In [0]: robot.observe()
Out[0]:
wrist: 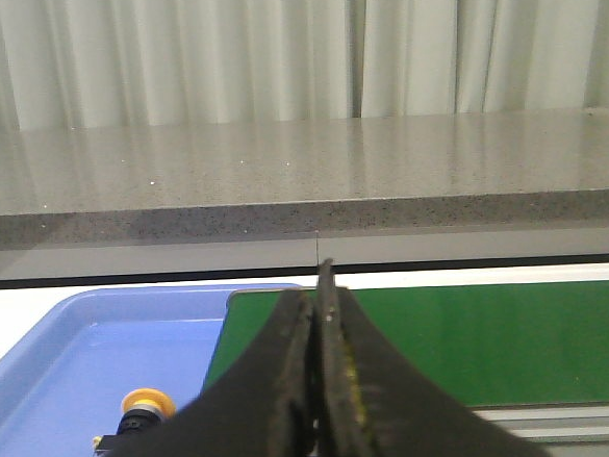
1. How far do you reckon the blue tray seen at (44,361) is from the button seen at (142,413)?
~16.2cm
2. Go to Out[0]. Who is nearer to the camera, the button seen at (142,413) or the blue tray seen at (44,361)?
The button
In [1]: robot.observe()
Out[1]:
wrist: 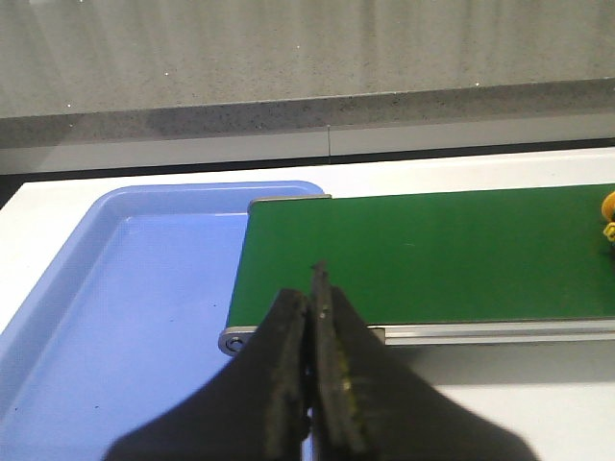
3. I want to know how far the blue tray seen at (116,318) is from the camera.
~43.2cm
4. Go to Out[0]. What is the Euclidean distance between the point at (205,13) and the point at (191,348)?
~73.2cm
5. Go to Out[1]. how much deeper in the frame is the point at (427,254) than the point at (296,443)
~29.4cm
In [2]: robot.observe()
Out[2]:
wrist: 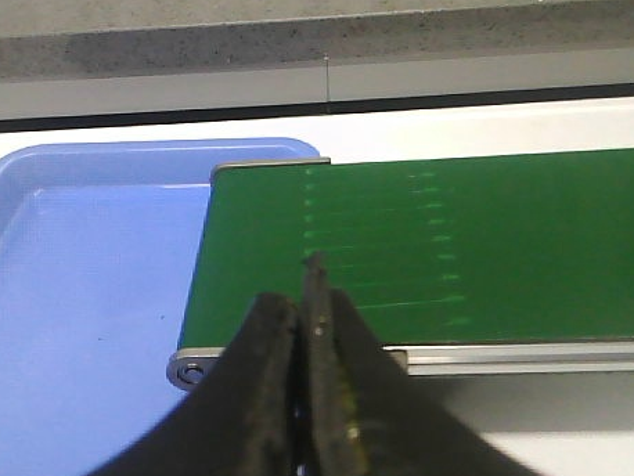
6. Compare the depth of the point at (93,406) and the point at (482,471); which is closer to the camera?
The point at (482,471)
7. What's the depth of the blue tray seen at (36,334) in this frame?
~43.4cm
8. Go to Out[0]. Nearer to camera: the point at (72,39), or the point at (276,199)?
The point at (276,199)
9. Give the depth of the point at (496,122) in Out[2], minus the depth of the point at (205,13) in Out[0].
-39.8cm
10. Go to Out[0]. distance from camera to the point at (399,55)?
~103.4cm
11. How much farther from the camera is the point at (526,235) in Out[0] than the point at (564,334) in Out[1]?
28.7cm
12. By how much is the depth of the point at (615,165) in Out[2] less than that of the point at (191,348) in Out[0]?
7.4cm
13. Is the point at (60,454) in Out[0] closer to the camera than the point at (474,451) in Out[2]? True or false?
False
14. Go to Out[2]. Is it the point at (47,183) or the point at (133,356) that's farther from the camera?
The point at (47,183)
